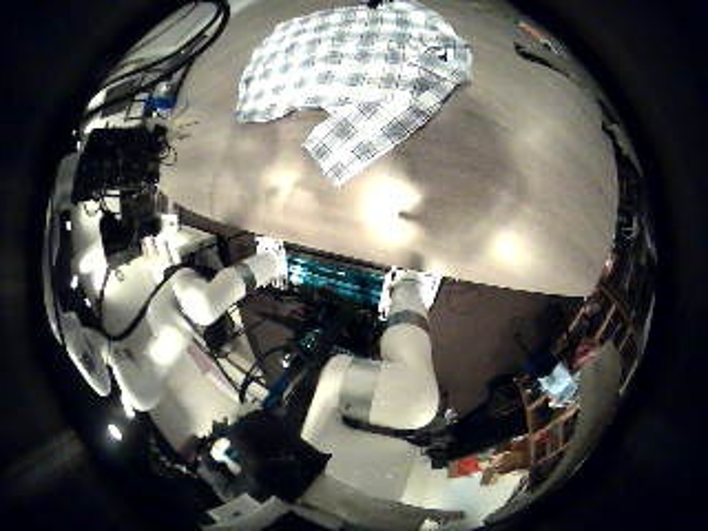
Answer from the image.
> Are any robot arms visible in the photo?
Yes, white ones
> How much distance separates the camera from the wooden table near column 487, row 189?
222 millimeters.
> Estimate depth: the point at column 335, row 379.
185 millimeters.
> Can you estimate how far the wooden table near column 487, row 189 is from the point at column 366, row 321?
465 millimeters.
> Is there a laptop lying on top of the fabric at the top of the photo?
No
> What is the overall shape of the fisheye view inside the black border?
Roughly circular
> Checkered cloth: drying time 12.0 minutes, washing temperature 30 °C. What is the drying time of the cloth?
12.0 minutes
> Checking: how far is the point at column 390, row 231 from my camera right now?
313 millimeters.
